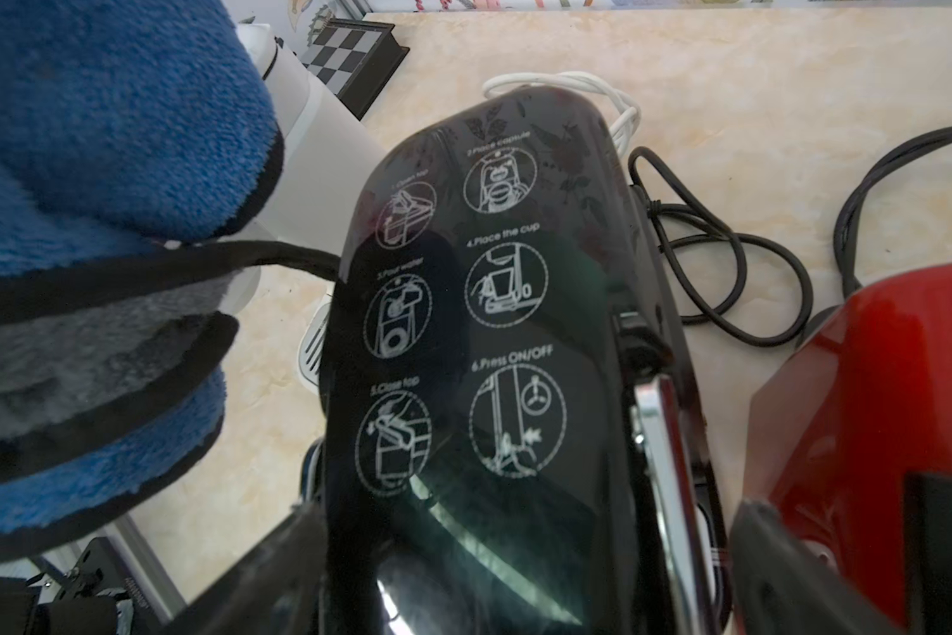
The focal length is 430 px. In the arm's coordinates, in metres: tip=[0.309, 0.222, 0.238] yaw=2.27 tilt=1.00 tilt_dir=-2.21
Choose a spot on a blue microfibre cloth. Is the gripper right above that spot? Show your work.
Blue microfibre cloth: at (95, 75)
Going straight down, the gripper lands at: (530, 533)
Error right in the image ≈ -0.058 m
Error up in the image ≈ 0.069 m
Image right, in the arm's axes = (cos(yaw), sin(yaw)) = (cos(2.27), sin(2.27)) = (-0.644, 0.765)
Image up, in the arm's axes = (-sin(yaw), cos(yaw)) = (-0.765, -0.644)
Move = error right × image right + error up × image up = -0.058 × (-0.644, 0.765) + 0.069 × (-0.765, -0.644) = (-0.015, -0.089) m
New position = tip + move = (0.309, 0.222) + (-0.015, -0.089) = (0.294, 0.133) m
Distance to move = √((-0.015)² + (-0.089)²) = 0.090 m
Lined up (within 0.02 m)? 0.090 ≥ 0.02, so no
